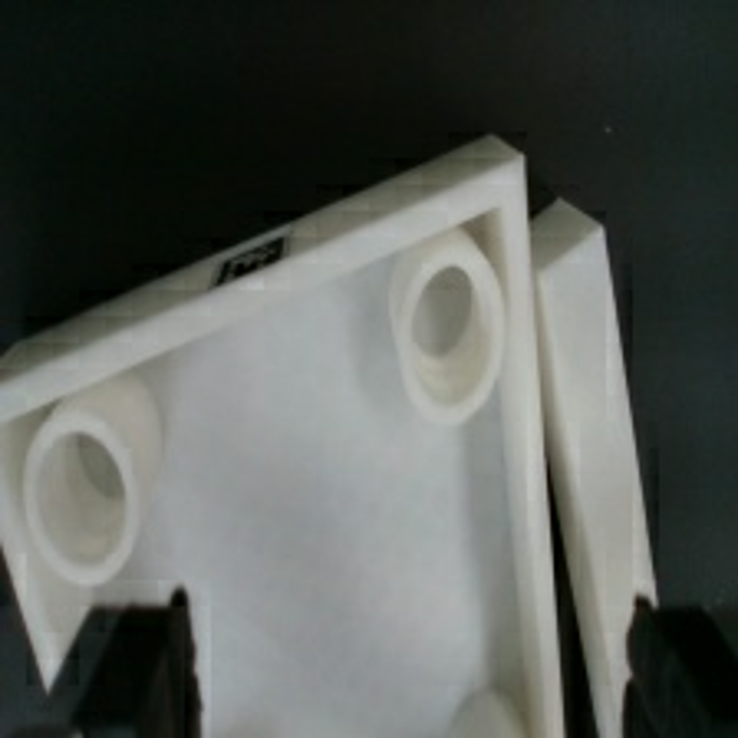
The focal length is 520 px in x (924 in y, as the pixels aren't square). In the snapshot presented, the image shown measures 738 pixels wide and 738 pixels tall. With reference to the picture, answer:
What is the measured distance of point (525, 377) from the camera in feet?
0.54

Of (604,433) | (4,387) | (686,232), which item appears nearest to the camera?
(4,387)

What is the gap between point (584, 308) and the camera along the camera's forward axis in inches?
6.36

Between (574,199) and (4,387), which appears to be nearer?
(4,387)

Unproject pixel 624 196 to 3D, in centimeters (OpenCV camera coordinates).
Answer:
(8.9, -3.4, 18.7)

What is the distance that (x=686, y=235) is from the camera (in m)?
0.19

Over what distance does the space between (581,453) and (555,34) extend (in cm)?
7.9

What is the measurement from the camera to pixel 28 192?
6.52 inches

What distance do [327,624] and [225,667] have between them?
0.04 meters

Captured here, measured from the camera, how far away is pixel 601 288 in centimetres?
16.1

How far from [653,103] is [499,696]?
13.9 centimetres

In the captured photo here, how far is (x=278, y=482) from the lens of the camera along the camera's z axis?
0.19 meters

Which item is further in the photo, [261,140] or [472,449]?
[472,449]

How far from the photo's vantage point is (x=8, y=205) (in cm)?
16.6

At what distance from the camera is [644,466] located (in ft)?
0.68

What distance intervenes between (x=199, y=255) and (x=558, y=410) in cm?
12.2

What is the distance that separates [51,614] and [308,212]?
0.11 meters

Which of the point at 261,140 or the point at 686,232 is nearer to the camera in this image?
the point at 261,140

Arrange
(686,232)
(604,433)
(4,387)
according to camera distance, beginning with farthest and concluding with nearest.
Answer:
(686,232), (604,433), (4,387)

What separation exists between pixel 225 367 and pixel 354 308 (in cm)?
4.6

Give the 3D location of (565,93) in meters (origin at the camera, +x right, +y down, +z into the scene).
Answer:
(0.065, -0.052, 0.178)

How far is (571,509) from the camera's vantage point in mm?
179

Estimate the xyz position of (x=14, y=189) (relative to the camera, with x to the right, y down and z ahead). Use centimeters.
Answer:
(-11.4, -3.1, 16.5)
